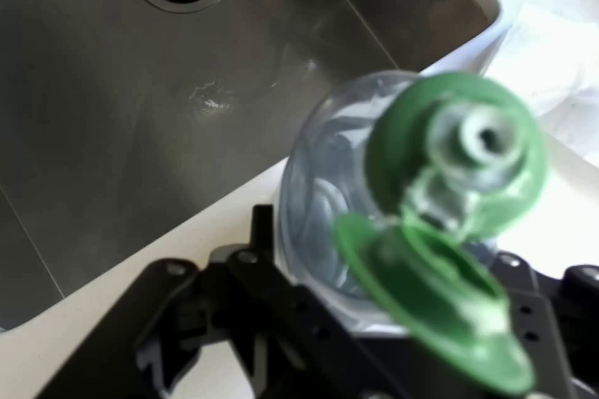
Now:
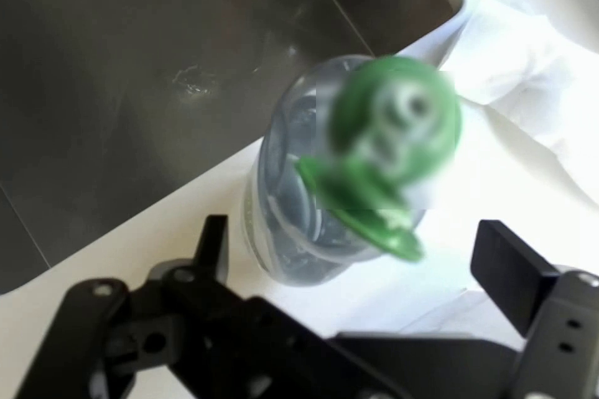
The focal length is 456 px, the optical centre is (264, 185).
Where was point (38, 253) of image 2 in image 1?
[49, 280]
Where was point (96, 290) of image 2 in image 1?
on the gripper
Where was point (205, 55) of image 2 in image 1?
[222, 70]
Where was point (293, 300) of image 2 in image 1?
hidden
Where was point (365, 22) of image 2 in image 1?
[389, 34]
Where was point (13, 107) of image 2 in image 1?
[27, 128]
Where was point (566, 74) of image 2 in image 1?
out of view
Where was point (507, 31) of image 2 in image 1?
[552, 41]
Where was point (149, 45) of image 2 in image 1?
[165, 62]
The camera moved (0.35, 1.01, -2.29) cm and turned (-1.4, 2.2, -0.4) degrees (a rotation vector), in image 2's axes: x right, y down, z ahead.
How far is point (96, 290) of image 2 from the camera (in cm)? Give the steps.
Match in image 1: it moves with the camera, so can't triangulate
Depth by eye: about 10.5 cm
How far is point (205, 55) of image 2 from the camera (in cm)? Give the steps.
Match in image 1: (222, 70)
Lens distortion: small
With the camera's turn undone = (222, 70) rotated by (1.4, -2.2, 0.4) degrees = (205, 57)
Parallax in y = 57 - 55 = 2 px, too small to triangulate
Depth by eye: about 51.8 cm
